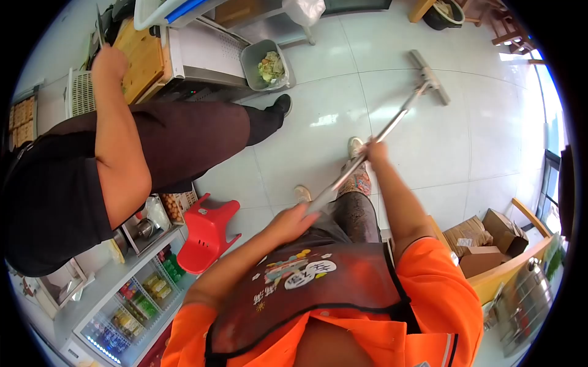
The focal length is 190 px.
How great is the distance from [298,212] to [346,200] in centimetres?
27.9

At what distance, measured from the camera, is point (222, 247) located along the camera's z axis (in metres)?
1.338

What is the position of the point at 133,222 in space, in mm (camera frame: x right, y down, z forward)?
(-1214, 242, 1110)

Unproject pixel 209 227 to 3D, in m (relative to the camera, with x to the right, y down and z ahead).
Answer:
(-0.557, 0.261, 1.280)

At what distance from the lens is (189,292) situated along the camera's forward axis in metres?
0.310

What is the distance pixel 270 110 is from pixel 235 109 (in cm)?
41.1

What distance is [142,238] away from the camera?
1185mm

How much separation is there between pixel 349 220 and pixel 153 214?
4.698ft

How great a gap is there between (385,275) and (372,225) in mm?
381

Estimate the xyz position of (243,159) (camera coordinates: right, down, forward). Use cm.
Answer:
(-31.3, -24.2, 134.0)

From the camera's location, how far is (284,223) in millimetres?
426

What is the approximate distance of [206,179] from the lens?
1.468 metres

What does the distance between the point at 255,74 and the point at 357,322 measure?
1070mm

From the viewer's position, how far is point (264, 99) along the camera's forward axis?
110.4 centimetres

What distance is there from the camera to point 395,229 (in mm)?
341

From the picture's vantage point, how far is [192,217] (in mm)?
1281

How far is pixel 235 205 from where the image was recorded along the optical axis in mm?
1357
